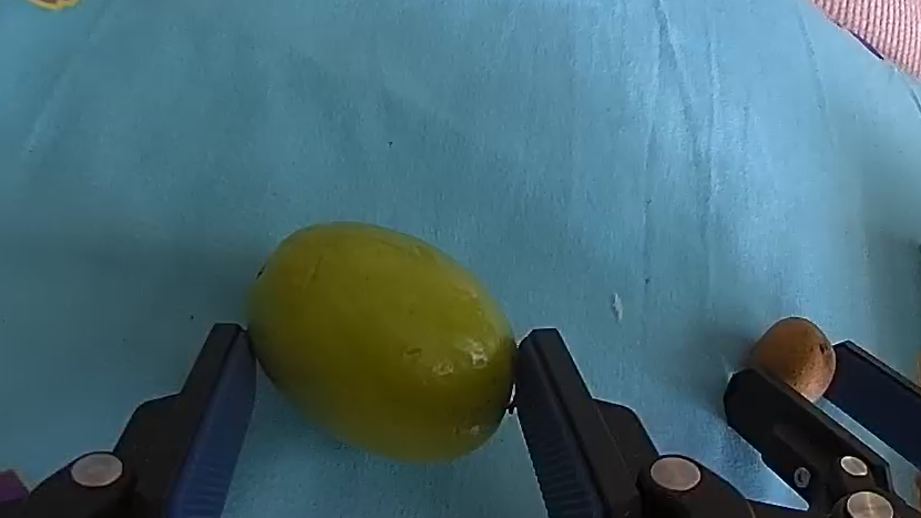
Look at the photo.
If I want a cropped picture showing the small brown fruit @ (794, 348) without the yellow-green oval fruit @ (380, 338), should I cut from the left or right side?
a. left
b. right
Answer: a
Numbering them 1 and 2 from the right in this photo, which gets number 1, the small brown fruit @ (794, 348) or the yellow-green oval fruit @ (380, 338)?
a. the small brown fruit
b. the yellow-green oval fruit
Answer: a
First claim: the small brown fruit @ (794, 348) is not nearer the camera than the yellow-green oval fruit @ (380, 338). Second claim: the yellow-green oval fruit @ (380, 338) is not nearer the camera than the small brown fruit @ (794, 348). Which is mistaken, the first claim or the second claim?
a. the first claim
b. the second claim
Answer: b
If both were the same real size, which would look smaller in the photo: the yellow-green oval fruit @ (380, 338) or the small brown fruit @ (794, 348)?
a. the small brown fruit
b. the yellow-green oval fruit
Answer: a
